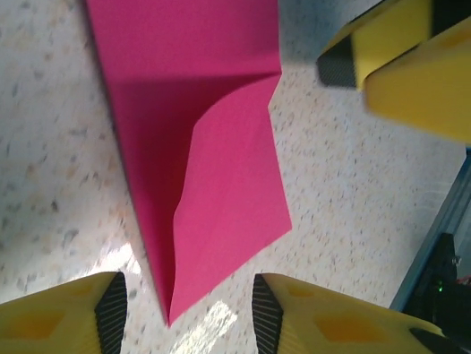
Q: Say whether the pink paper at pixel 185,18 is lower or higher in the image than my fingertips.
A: higher
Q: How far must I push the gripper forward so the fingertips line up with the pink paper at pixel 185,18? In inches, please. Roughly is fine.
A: 4 inches
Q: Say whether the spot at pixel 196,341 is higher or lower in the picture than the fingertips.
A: lower
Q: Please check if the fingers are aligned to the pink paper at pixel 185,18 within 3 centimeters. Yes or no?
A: no
